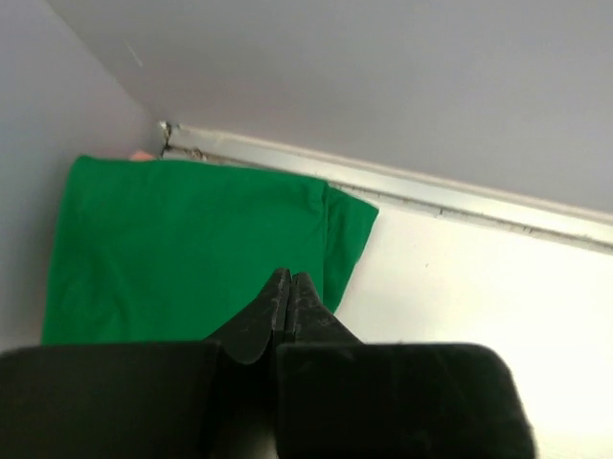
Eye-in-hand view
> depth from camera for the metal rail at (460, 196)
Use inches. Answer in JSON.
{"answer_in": 14.7}
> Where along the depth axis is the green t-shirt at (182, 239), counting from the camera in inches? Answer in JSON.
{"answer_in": 12.0}
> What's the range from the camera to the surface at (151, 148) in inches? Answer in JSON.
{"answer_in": 16.9}
